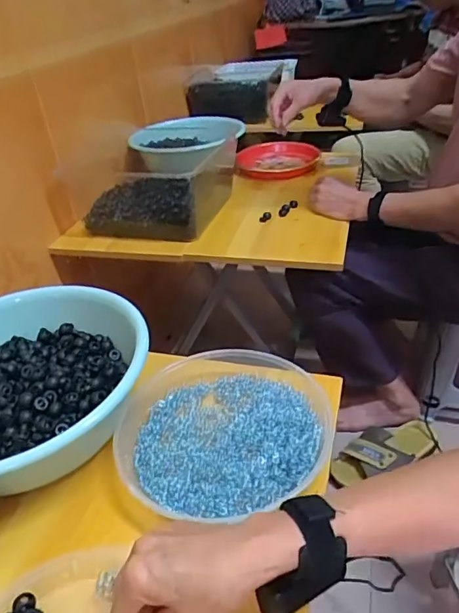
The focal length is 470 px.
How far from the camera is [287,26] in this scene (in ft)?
5.993

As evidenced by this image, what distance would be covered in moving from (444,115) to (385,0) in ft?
2.825

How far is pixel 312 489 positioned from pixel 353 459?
0.621m

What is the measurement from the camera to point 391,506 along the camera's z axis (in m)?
0.337

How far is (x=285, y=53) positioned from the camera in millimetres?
1934

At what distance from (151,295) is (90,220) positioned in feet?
1.151

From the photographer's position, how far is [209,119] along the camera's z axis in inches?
47.24

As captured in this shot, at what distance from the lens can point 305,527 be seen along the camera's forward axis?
0.327 metres

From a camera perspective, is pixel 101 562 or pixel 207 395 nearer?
pixel 101 562

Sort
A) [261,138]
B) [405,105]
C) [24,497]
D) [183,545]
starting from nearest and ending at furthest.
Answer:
[183,545], [24,497], [405,105], [261,138]

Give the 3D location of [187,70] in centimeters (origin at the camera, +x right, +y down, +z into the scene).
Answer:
(-14.0, -79.4, 159.9)

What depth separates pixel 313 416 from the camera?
51.5cm

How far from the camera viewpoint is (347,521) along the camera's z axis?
0.333 m

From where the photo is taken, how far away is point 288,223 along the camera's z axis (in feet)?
3.131

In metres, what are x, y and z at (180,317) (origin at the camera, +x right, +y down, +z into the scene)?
(-0.138, 0.031, 1.346)

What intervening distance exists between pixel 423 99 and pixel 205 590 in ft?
3.504

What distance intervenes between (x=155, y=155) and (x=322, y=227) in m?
0.447

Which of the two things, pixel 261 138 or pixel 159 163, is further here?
pixel 261 138

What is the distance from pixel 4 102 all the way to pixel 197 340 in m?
0.696

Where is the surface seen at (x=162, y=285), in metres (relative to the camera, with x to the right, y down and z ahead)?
(-0.175, -0.056, 1.251)

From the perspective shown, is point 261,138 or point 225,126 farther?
point 261,138

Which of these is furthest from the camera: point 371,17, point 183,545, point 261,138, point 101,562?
point 371,17

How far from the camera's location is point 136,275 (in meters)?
1.217
